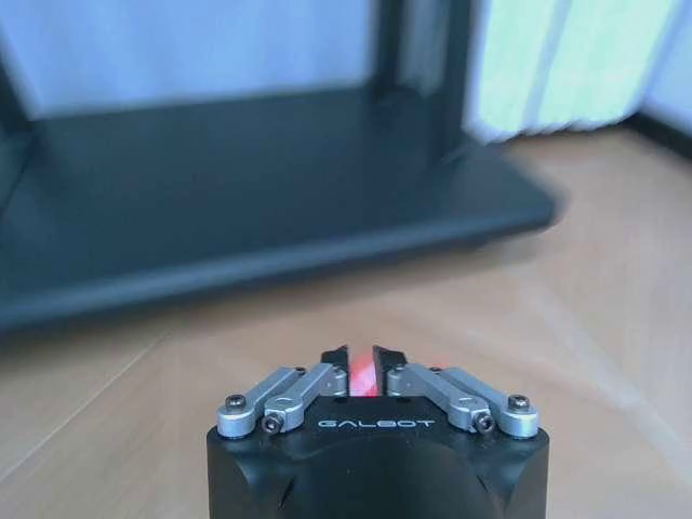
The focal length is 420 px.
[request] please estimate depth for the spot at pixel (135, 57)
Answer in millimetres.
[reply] 638 mm or so.
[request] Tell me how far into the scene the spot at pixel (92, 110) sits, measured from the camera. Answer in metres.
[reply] Roughly 0.656 m.
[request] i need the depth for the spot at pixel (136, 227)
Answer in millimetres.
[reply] Maybe 435 mm.
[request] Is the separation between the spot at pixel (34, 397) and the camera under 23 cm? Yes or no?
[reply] No
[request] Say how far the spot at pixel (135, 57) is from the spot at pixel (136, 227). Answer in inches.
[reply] Looks like 14.1 in.
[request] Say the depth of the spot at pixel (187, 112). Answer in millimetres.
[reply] The spot at pixel (187, 112) sits about 656 mm away.
